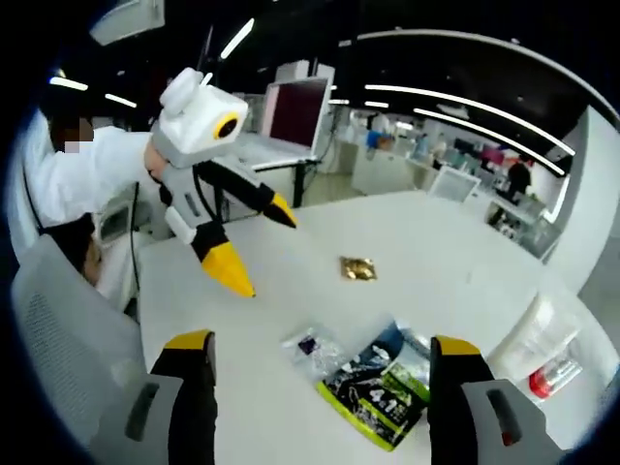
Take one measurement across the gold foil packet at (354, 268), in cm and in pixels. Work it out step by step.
Actual span ~ 6.2 cm
Edge pixels: (341, 267), (374, 270)
Span in the image = sqrt((374 - 341)**2 + (270 - 267)**2) = 33 px
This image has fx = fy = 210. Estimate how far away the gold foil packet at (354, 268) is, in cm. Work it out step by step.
Depth = focal length * actual span / span in the image = 210 * 6.2 / 33 = 39.5 cm
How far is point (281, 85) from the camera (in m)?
0.55
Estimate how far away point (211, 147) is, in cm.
14.9
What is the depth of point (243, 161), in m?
0.47
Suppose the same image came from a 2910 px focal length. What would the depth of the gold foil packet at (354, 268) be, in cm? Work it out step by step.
Depth = focal length * actual span / span in the image = 2910 * 6.2 / 33 = 546.7 cm
